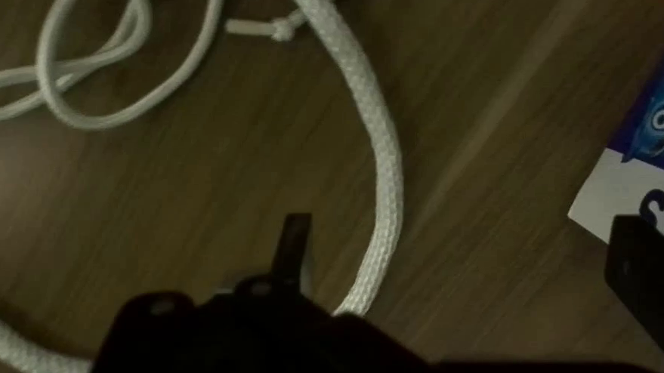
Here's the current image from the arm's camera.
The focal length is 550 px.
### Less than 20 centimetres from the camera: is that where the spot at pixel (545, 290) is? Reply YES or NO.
NO

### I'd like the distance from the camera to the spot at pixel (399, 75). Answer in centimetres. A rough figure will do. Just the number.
27

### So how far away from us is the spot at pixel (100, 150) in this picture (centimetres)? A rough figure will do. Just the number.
28

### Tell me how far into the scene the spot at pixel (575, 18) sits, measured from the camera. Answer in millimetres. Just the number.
267

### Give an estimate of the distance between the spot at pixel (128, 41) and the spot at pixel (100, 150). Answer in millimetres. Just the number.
61

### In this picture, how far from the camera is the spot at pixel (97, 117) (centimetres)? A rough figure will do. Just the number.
27

